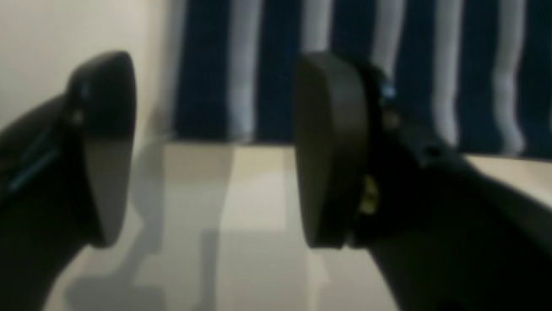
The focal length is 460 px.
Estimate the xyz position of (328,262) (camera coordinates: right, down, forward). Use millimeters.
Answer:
(17, 36, 167)

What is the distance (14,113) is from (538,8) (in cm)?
20.5

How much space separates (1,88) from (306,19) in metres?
0.102

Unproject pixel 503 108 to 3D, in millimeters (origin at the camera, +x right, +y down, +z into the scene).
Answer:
(91, -20, 195)

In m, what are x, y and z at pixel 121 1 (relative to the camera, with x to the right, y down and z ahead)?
(-0.049, -0.048, 0.136)

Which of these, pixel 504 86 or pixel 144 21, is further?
pixel 504 86

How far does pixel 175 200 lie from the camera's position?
0.149m

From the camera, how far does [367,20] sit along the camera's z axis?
0.170 meters

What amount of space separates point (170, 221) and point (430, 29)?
12.2cm

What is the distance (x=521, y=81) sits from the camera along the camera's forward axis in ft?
0.647

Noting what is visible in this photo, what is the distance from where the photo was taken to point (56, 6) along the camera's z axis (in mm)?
130

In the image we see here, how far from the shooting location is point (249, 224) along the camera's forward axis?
0.157 meters

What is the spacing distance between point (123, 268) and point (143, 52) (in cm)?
6.9

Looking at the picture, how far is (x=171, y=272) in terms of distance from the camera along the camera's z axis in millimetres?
151

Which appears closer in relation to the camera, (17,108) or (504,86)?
(17,108)

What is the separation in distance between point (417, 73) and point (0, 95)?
14.7 centimetres

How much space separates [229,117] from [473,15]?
0.109 meters

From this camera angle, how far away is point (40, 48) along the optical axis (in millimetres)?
130

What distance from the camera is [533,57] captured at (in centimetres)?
19.8

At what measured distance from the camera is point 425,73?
182 mm
